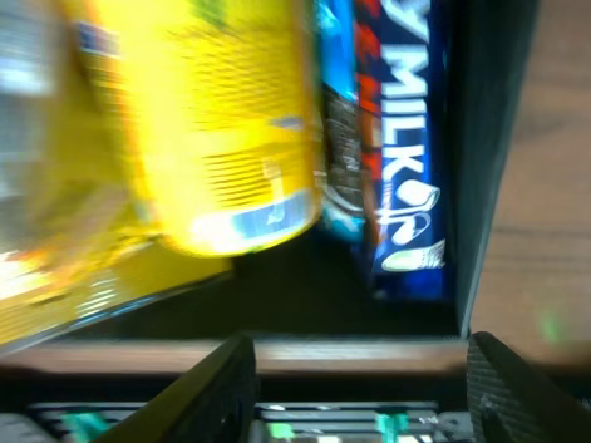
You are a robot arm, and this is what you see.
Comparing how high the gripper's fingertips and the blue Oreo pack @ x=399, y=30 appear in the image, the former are lower.
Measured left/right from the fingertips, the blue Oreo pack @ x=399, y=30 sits 1.0 cm right.
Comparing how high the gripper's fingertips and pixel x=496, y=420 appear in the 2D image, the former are higher.
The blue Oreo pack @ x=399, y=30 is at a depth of 10.0 cm.
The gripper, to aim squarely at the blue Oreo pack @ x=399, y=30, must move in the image up.
